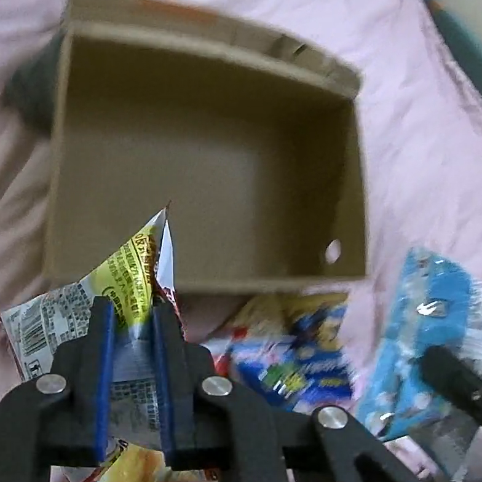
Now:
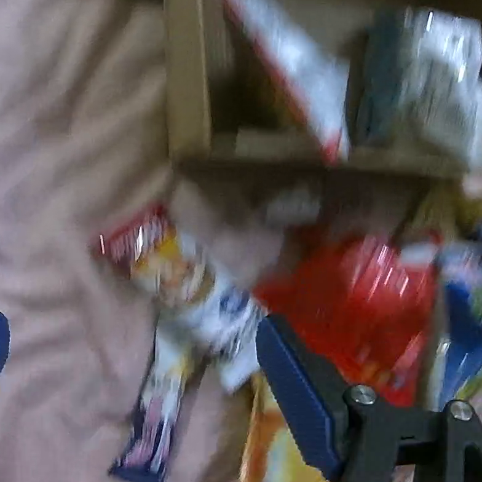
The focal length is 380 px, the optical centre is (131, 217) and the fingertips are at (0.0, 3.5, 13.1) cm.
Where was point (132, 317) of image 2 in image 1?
[11, 376]
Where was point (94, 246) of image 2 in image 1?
out of view
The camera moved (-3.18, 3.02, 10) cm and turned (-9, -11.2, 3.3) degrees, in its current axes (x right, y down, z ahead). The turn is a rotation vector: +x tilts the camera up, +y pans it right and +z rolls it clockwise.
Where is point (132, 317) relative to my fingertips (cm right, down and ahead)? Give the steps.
Same point in image 1: (11, 376)
Lens distortion: too large to triangulate
Depth: about 18.8 cm
Right of the camera: about 0.1 cm
Down from the camera: about 5.1 cm
Offset = (right, down, depth) - fingertips = (0.1, 5.1, 18.8) - (0.0, 3.5, 13.1) = (0.1, 1.6, 5.7) cm
Between the fingers? no
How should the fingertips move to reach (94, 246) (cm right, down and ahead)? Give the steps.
Same point in image 1: out of view, so can't triangulate
Depth: about 19.7 cm
Right of the camera = (x - centre x) * depth / focal length = (94 - 131) * 19.7 / 380 = -1.9 cm
Down from the camera = (y - centre y) * depth / focal length = (246 - 217) * 19.7 / 380 = 1.5 cm
Offset = (right, down, depth) - fingertips = (-1.9, 1.5, 19.7) - (0.0, 3.5, 13.1) = (-1.9, -2.0, 6.6) cm
Between the fingers? no
